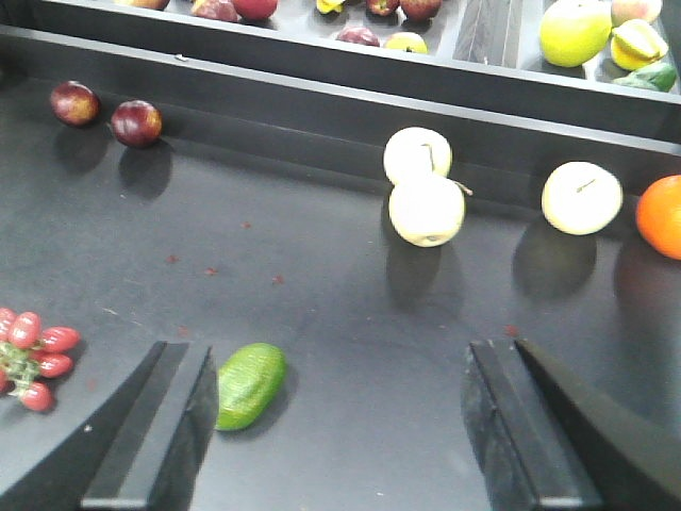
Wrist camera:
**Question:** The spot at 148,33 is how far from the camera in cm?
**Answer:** 86.1 cm.

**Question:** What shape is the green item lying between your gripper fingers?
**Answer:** An elongated oval

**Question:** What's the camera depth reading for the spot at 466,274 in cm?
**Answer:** 59.0 cm.

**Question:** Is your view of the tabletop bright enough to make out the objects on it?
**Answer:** Yes, the scene is well lit and the objects on the table are easy to make out.

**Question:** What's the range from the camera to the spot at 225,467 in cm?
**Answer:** 43.4 cm.

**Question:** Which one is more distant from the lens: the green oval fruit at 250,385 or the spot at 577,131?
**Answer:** The spot at 577,131.

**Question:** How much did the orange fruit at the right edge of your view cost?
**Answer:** I can't tell its price from a photo.

